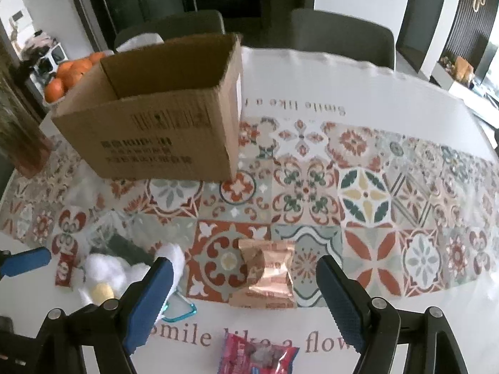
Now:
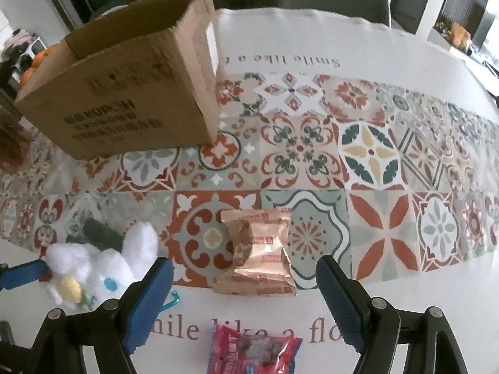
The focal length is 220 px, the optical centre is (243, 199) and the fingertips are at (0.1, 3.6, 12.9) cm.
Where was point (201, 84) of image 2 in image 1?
[231, 133]
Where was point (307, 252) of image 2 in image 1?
[306, 277]
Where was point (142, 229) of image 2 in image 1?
[173, 250]
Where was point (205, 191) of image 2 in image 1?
[224, 222]
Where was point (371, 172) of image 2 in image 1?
[364, 212]
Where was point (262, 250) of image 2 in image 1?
[272, 273]
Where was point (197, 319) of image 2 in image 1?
[210, 328]
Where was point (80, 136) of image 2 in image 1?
[112, 159]
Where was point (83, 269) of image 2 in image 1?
[118, 279]
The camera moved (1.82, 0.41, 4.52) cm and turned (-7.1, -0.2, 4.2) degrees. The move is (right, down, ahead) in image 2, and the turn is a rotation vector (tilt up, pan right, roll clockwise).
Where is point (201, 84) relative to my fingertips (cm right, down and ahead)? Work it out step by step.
Match in image 1: (231, 133)
Lens distortion: too large to triangulate
Depth by eye ≈ 17.9 cm
Right of the camera ≈ -3.8 cm
Down from the camera ≈ -10.6 cm
Offset = (right, down, depth) − fingertips = (-3.8, -10.6, 17.9) − (0.1, 3.6, 12.9) = (-3.9, -14.2, 5.0) cm
Would closing now pinch that exact spot? no
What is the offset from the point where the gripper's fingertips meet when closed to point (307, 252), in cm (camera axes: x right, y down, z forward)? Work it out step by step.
Match in image 1: (306, 277)
Lens distortion: too large to triangulate
Depth by eye ≈ 20.1 cm
Right of the camera ≈ 6.2 cm
Down from the camera ≈ 5.0 cm
Offset = (right, down, depth) − fingertips = (6.2, 5.0, 20.1) − (0.1, 3.6, 12.9) = (6.1, 1.4, 7.2) cm
Would closing now pinch that exact spot? no
